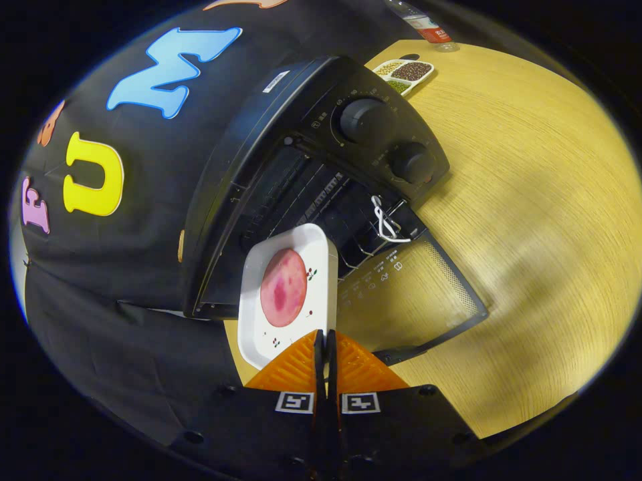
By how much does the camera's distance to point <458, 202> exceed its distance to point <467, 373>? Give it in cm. 6.8 cm
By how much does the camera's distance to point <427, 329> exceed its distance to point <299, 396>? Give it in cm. 12.5 cm
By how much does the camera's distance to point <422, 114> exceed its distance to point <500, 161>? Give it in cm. 8.9 cm
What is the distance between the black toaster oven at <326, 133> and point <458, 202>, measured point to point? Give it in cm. 17.2 cm
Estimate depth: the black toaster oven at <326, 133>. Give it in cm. 12.2 cm
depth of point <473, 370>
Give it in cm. 13.2 cm
